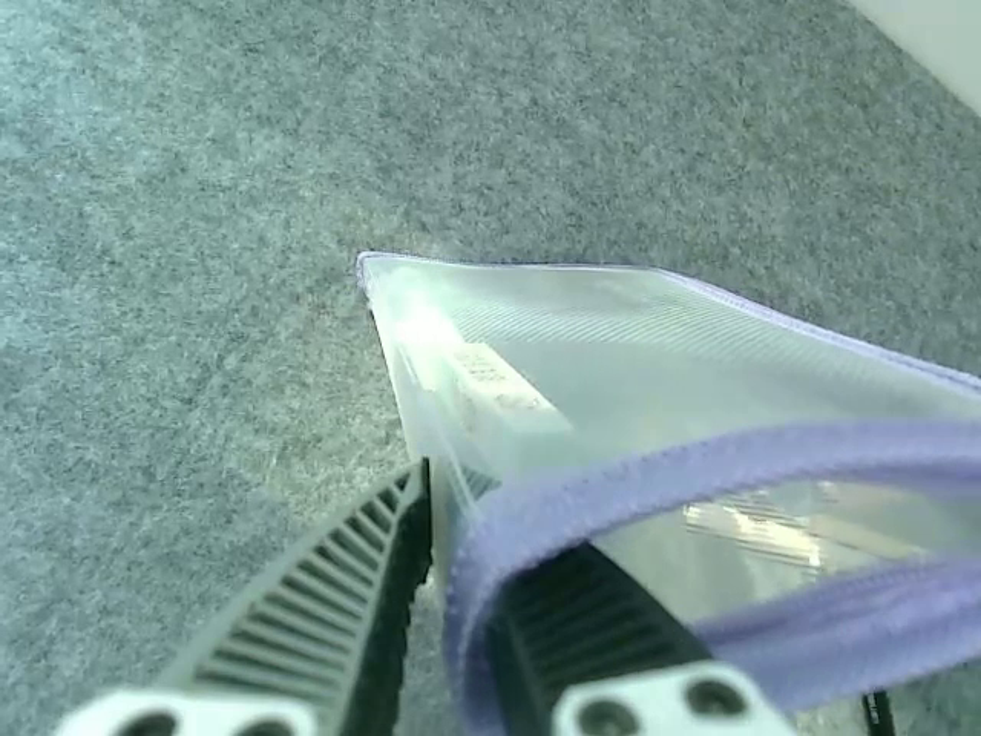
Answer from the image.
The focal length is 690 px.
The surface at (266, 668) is 0.188 meters above the table.
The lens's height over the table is 0.279 meters.
